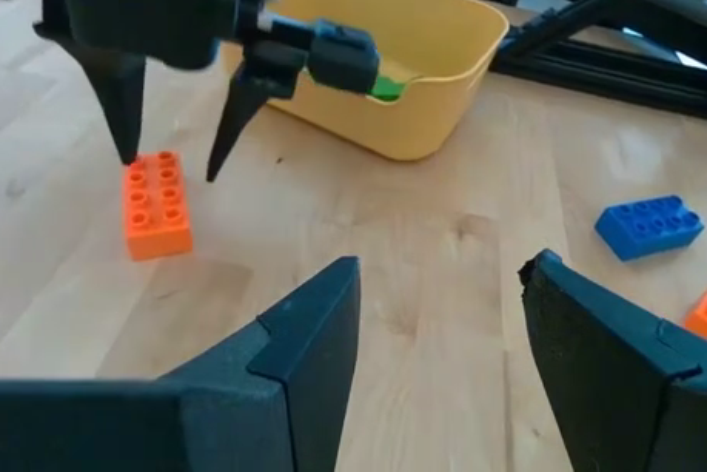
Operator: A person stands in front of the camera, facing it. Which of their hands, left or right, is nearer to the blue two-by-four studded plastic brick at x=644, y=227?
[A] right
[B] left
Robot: [B] left
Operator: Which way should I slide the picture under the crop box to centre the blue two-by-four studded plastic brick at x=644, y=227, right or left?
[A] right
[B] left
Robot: [B] left
